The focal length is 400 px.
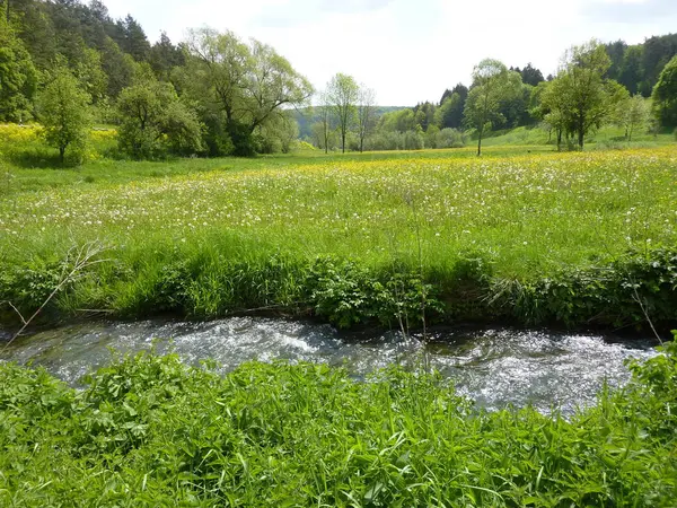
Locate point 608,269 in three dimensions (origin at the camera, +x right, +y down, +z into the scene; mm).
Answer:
(4456, 251, 6547)

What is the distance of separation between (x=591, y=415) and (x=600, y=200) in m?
9.89

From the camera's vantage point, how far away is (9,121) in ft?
140

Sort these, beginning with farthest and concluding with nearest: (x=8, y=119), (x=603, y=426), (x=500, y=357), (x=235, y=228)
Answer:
(x=8, y=119) > (x=235, y=228) > (x=500, y=357) > (x=603, y=426)

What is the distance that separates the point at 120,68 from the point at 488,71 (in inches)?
2503

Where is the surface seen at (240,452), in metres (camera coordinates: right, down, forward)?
(-0.72, 1.47, 2.95)

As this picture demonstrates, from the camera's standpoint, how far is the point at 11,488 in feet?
8.69

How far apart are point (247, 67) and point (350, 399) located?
54338mm

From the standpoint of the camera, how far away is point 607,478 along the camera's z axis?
2.30m

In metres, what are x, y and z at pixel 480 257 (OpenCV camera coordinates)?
(2.61, 0.07, 7.32)

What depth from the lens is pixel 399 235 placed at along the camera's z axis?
9125 mm

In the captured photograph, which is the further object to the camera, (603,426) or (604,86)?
(604,86)

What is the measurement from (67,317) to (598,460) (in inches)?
349

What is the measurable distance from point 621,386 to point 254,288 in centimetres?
614

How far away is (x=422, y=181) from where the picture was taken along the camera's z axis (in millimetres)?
16922

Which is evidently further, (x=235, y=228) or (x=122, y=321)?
(x=235, y=228)

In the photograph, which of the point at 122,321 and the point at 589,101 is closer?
the point at 122,321

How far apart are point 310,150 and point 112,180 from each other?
48.7 metres

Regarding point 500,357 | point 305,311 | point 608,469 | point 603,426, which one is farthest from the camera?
point 305,311

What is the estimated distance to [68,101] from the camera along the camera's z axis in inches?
1071

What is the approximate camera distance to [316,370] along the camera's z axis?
395cm

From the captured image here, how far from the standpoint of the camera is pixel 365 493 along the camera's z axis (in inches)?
92.8

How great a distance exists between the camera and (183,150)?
4166 centimetres
